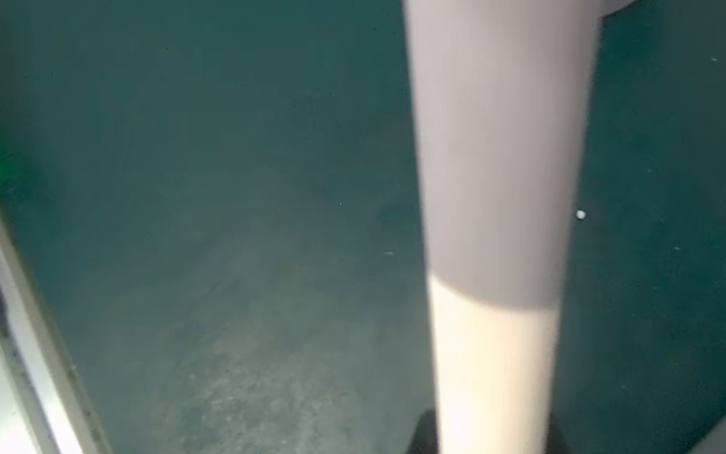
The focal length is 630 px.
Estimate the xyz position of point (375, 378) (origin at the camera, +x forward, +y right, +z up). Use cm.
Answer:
(35.2, 1.0, -7.0)

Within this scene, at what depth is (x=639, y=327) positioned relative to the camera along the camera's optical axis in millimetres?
324

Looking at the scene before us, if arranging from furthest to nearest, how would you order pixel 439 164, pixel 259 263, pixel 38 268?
1. pixel 38 268
2. pixel 259 263
3. pixel 439 164

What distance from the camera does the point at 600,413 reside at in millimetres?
323

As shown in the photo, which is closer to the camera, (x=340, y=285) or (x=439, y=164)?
(x=439, y=164)

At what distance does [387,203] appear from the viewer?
0.365 meters

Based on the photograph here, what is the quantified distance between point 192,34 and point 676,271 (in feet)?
1.051

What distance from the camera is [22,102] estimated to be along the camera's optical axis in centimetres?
42.9

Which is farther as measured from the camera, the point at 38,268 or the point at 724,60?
the point at 38,268

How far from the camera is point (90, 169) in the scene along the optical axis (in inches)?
16.16

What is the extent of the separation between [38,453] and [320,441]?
142 mm

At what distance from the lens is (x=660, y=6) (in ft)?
1.133

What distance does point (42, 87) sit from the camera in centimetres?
42.8

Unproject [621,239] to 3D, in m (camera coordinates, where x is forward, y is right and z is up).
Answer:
(0.332, 0.142, -0.006)

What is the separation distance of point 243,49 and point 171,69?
0.046m

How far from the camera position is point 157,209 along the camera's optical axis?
1.300 feet

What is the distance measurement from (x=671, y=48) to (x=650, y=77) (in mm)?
22

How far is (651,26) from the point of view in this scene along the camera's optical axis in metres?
0.345

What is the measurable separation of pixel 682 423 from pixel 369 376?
0.160 meters

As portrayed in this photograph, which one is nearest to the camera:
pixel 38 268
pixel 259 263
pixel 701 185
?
pixel 701 185

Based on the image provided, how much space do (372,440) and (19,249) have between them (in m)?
0.229

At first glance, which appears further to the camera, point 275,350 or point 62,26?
point 62,26

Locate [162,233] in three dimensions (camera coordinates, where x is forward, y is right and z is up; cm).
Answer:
(39.3, -10.9, 0.1)
